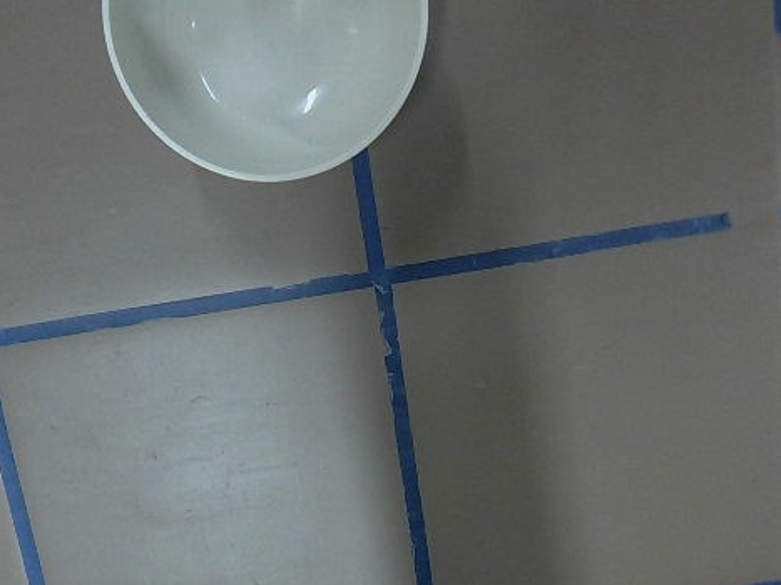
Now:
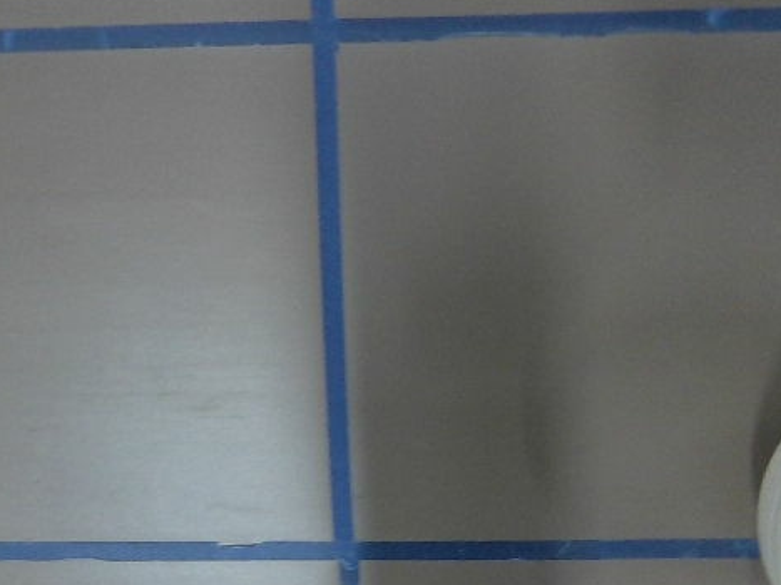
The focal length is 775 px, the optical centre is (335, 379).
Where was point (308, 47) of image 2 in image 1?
out of view
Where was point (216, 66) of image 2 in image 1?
out of view
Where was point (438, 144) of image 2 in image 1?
out of view
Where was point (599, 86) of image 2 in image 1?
out of view
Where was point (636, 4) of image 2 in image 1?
out of view
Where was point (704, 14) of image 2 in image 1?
out of view
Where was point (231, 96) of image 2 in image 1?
out of view
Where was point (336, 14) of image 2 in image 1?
out of view
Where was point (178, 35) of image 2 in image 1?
out of view
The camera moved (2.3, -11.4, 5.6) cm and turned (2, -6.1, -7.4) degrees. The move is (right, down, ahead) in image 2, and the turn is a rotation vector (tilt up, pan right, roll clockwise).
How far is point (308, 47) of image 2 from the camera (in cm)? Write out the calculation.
Match in image 1: out of view, so can't triangulate
Depth: about 35.9 cm
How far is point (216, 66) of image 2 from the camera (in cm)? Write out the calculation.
Match in image 1: out of view, so can't triangulate
Depth: about 36.5 cm
